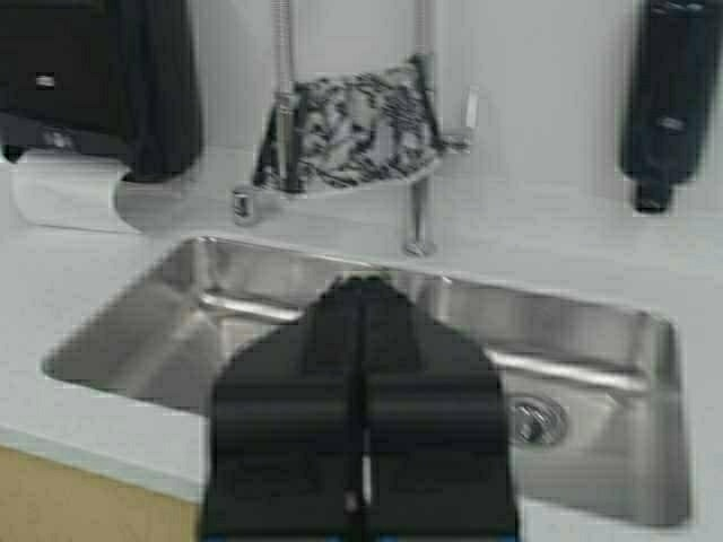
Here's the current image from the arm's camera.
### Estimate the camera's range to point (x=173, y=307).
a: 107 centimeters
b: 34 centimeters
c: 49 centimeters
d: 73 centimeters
a

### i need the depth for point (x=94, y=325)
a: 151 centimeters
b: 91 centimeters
b

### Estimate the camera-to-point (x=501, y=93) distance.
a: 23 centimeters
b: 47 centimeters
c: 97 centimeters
c

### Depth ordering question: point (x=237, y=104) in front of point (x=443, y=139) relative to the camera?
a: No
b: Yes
a

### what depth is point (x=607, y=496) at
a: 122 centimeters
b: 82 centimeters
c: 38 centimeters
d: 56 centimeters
b

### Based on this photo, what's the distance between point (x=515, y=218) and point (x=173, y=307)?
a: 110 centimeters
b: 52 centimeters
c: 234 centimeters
b

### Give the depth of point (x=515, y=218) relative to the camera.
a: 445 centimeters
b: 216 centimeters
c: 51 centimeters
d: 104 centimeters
d

